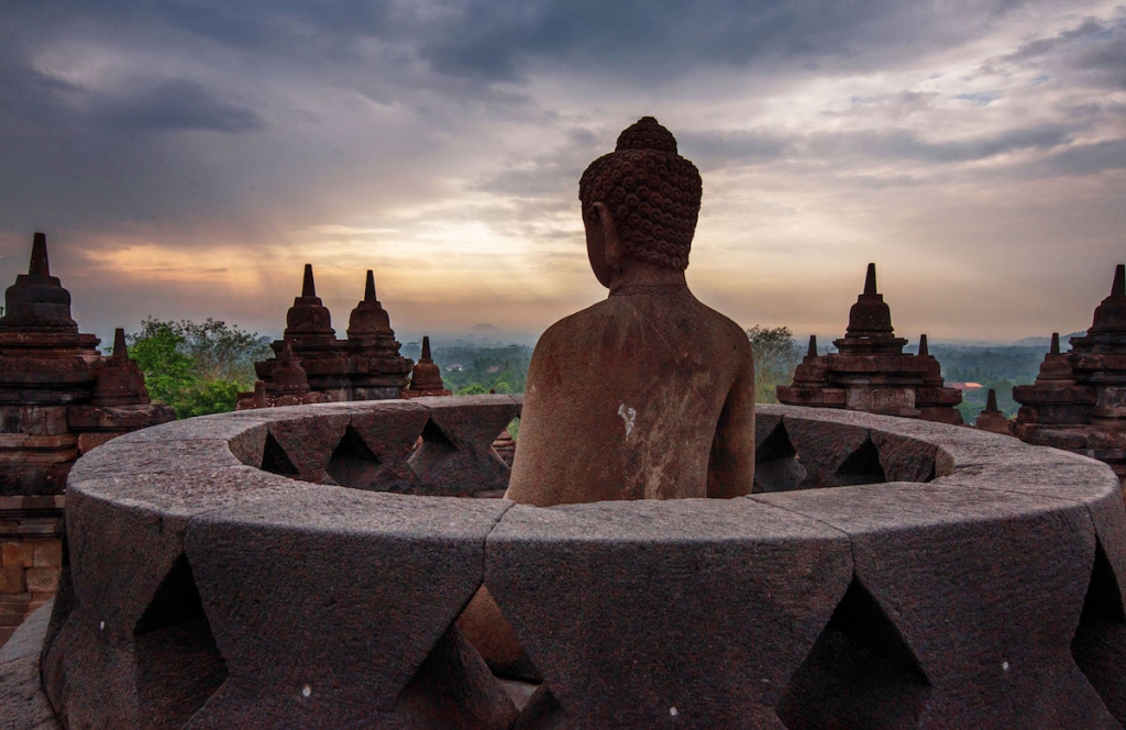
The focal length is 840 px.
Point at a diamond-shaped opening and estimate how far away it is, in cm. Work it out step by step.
Pixel: (177, 650)
Edge pixels: (175, 727), (181, 555)
Size in pixels = √((181 - 175)² + (727 - 555)²) = 172 px
Physical size ≈ 23.8 cm
Distance = focal length · physical size / size in pixels = 840 · 23.8 / 172 = 116.2 cm
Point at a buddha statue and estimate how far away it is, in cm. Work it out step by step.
Pixel: (629, 369)
Edge pixels: (534, 676), (674, 140)
Size in pixels = √((674 - 534)² + (676 - 140)²) = 554 px
Physical size ≈ 107.5 cm
Distance = focal length · physical size / size in pixels = 840 · 107.5 / 554 = 163.0 cm
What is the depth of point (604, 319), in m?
1.61
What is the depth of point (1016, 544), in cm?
111.5
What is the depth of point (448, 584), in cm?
103.3
